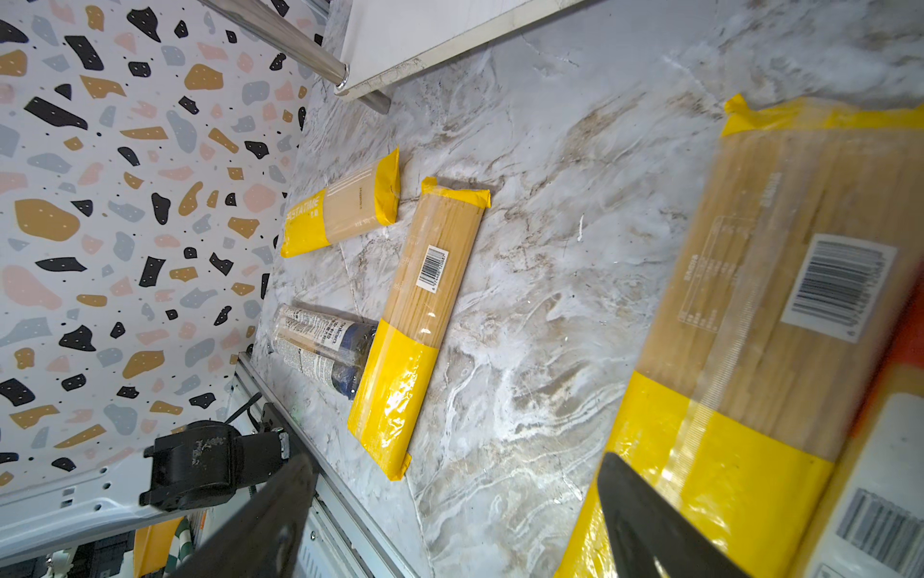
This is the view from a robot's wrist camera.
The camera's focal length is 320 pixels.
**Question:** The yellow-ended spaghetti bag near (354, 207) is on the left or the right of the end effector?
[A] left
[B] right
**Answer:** [A] left

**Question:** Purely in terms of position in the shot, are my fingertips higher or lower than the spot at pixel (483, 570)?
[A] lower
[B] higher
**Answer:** [B] higher

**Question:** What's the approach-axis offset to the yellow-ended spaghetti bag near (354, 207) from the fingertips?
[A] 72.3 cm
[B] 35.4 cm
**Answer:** [B] 35.4 cm

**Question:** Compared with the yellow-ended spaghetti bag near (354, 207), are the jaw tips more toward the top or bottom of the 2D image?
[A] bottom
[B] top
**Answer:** [A] bottom

